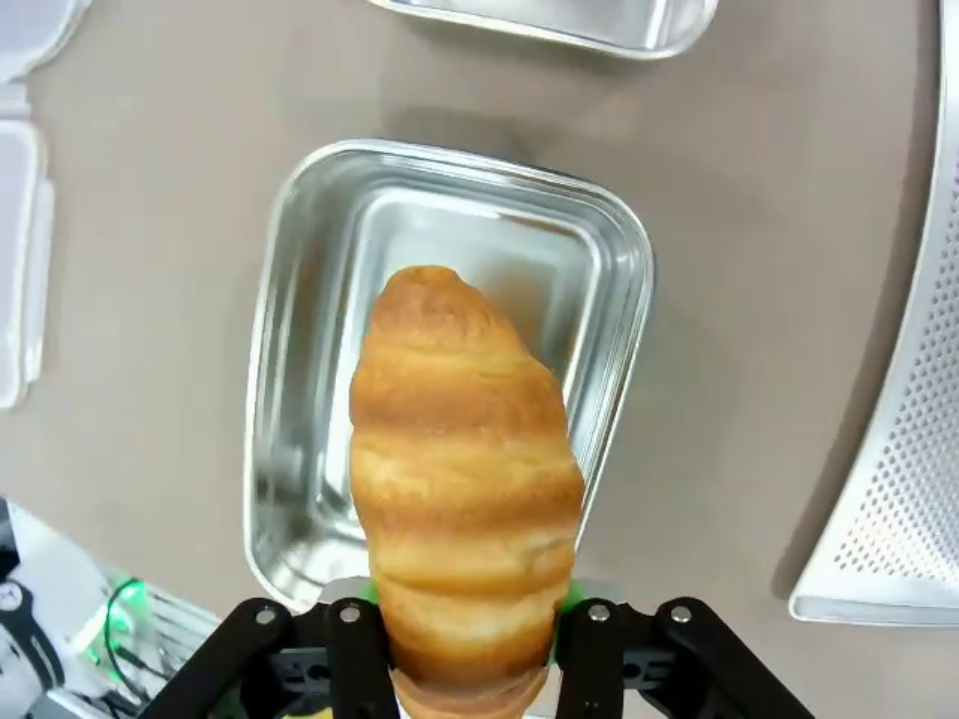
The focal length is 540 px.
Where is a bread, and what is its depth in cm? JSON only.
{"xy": [465, 463], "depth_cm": 9.9}
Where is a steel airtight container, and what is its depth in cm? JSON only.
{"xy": [301, 300], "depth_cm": 20.0}
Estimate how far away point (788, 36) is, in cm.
17.6
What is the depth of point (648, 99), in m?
0.194
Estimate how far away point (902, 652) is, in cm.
25.0
